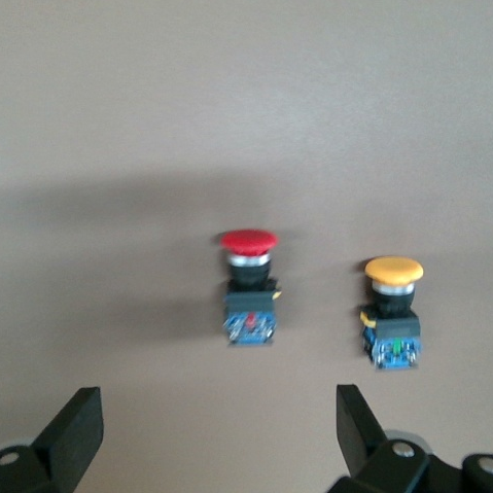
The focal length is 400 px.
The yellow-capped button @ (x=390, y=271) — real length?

Approx. 3.7 centimeters

